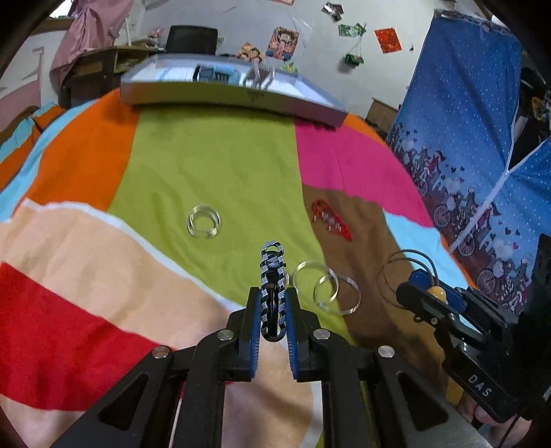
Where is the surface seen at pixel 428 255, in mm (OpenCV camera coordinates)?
(239, 23, 260)

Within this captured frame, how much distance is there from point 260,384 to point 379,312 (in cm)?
12.7

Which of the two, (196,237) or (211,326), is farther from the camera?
(196,237)

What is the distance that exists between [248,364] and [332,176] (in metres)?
0.256

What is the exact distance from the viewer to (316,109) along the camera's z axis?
0.263 meters

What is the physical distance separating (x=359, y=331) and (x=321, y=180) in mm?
188

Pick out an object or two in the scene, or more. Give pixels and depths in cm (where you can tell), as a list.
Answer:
- black-and-white patterned bracelet (271, 272)
- clear bangle (203, 221)
- silver box (220, 92): 20.7 cm
- red bracelet (331, 220)

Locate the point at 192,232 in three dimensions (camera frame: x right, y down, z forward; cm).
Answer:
(-7.1, -0.7, 17.9)

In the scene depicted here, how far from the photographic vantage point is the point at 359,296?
0.183 meters

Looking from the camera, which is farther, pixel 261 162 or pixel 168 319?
pixel 261 162

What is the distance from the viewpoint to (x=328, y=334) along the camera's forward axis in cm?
8.0

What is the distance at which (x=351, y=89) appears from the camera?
1.737 m

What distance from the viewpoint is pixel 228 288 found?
0.161 meters

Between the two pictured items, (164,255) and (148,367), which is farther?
(164,255)

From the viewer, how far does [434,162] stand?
724mm

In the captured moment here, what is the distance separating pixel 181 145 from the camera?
21.3cm

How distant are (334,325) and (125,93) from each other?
1.107 ft

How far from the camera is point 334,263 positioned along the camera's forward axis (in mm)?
206
